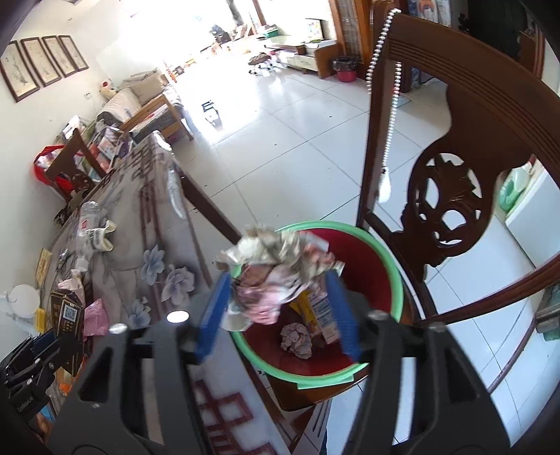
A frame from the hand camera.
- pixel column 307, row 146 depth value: 143.4 centimetres.
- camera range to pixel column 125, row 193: 42.7 centimetres.
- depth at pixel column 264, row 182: 135.7 centimetres.
